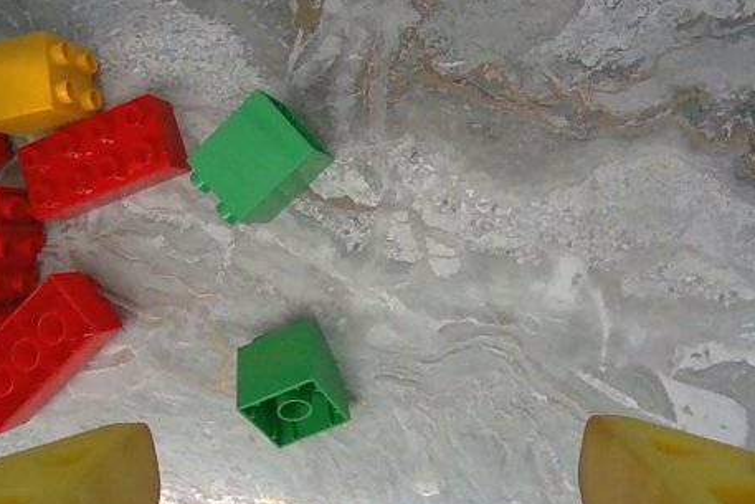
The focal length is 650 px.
After rotating this photo by 360 degrees, is the green brick at x=258, y=157 to the right or left of the glossy hollow-bottomed red brick at x=65, y=323? -> right
If the robot shifts sideways to the camera's right, does it go toward or away from the orange-yellow brick at x=35, y=81? -> away from
Which way should the camera pan to push the green brick at x=258, y=157 out of the frame as quickly as possible: right or left? -> right
Suppose the orange-yellow brick at x=35, y=81 gets flicked horizontally so it leaves the picture as soon as possible. Does it go right or left? -> left
Suppose a fan blew on the glossy hollow-bottomed red brick at x=65, y=323 from the side that faces the centre of the picture. Which way would it get pushed, right or left? -> left
